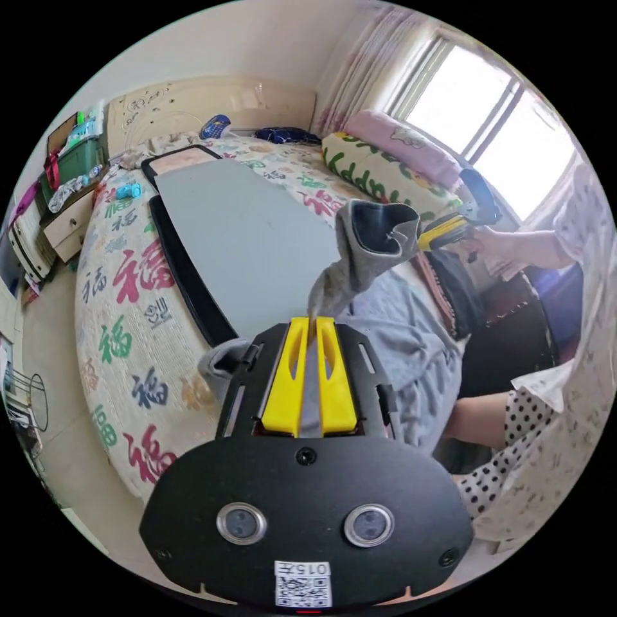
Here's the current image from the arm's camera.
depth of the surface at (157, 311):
37 cm
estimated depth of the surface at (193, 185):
64 cm
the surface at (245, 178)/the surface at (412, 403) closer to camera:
the surface at (412, 403)
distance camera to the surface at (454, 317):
68 cm
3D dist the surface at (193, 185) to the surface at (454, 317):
141 cm
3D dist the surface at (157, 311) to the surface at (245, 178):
83 cm
